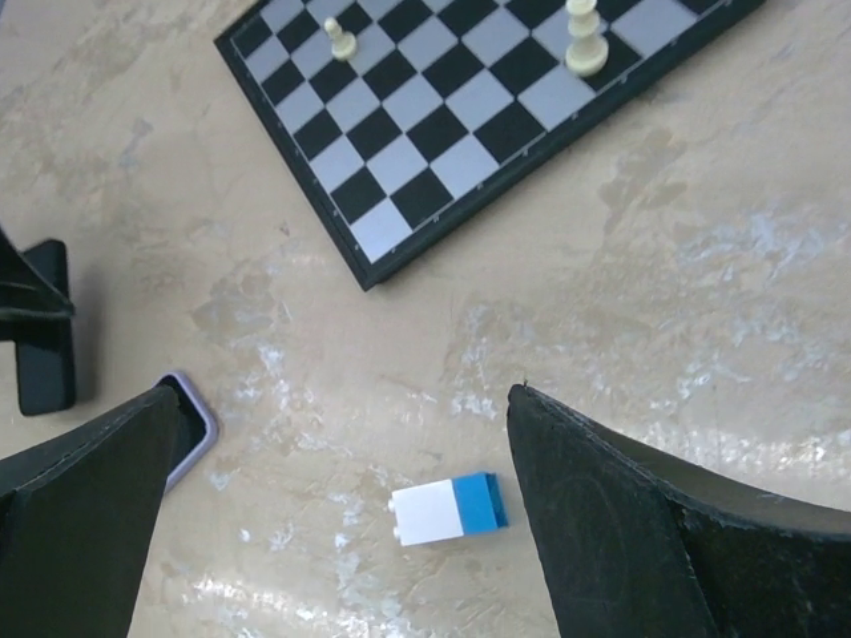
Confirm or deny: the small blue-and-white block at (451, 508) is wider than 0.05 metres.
no

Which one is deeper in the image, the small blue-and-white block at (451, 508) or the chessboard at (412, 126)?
The chessboard is the more distant one.

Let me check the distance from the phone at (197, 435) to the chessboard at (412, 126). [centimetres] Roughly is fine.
It comes to 28 centimetres.

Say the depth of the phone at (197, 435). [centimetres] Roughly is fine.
It's roughly 44 centimetres from the lens.

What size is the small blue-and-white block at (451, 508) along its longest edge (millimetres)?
Probably 61 millimetres.

